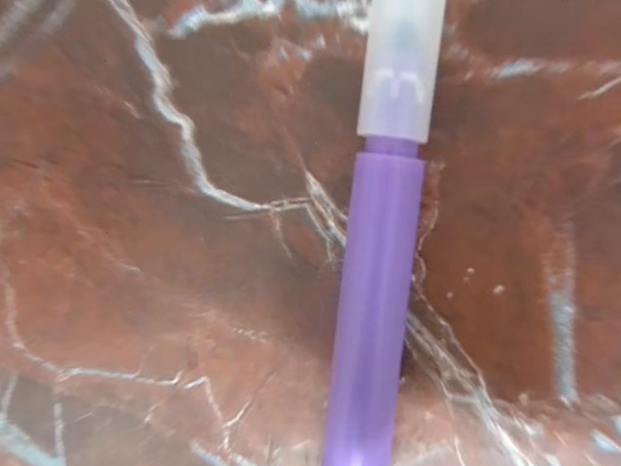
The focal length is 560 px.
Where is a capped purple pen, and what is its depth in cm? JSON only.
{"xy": [366, 307], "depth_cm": 11.9}
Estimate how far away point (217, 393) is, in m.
0.142
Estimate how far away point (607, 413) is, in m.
0.122
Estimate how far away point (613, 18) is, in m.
0.115
